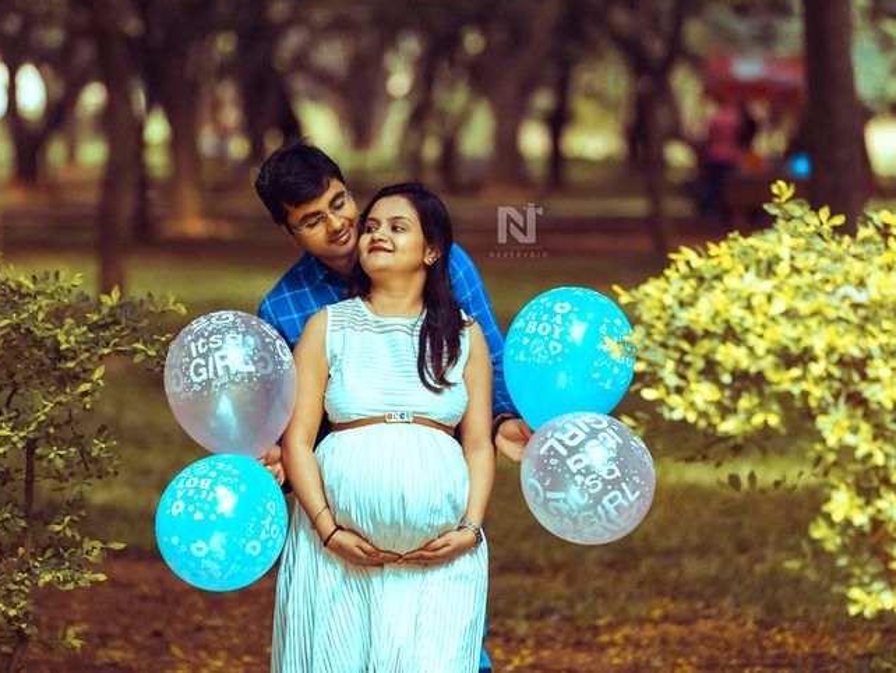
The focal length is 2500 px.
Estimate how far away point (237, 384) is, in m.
5.33
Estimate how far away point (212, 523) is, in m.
5.24
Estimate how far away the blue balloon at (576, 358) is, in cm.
565.9
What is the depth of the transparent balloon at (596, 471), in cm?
537.3
